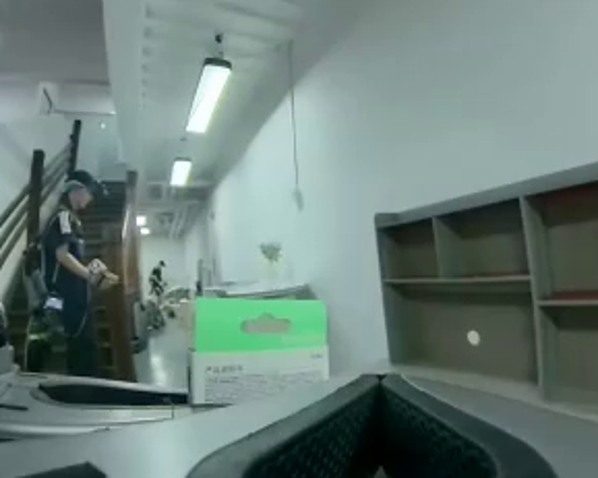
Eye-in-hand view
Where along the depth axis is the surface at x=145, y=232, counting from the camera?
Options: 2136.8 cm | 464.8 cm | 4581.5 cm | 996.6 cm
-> 464.8 cm
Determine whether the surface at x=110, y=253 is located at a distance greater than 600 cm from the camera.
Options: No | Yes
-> No
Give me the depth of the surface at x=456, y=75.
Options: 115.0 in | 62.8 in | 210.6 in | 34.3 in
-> 34.3 in
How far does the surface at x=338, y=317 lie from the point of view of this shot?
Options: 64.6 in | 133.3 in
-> 64.6 in
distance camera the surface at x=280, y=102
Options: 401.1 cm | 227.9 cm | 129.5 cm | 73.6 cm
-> 227.9 cm
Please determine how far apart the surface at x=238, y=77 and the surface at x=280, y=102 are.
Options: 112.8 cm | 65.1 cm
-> 65.1 cm
